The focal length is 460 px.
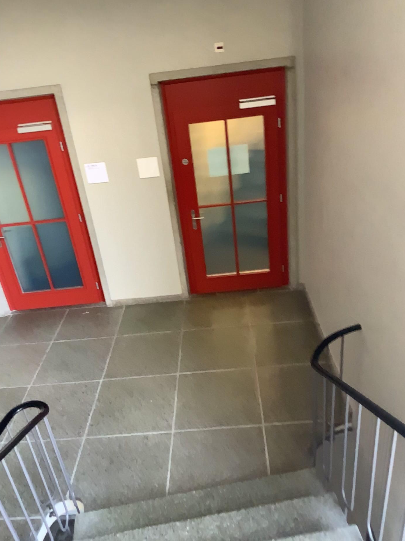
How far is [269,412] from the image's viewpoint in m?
3.78

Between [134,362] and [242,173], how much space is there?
7.32 ft

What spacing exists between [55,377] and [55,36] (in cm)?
316

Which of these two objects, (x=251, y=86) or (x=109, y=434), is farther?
(x=251, y=86)

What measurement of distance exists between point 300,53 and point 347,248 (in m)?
2.03

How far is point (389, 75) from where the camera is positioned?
2.19m

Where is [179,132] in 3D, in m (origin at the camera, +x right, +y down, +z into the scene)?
(-0.23, -1.38, 4.64)

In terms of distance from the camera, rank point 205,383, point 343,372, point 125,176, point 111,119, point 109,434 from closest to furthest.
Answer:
point 343,372 < point 109,434 < point 205,383 < point 111,119 < point 125,176

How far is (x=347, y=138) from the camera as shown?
3.02 m

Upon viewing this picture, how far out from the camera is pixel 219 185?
4.94 metres

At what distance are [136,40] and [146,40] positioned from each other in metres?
0.10

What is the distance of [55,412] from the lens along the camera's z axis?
4.00m

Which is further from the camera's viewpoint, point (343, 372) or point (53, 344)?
point (53, 344)

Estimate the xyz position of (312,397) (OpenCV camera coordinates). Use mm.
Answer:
(820, 938, 3445)

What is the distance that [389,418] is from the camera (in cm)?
198

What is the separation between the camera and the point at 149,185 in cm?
483

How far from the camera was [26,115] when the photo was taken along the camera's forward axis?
15.0 ft

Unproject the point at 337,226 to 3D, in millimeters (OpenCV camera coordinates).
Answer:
(1016, -332, 3499)

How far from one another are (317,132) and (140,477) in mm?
3050

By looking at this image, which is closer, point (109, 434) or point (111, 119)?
point (109, 434)

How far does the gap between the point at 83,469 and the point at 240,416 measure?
1.28 meters

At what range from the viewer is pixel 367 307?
2.90 meters

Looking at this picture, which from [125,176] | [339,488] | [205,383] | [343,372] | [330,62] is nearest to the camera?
[339,488]
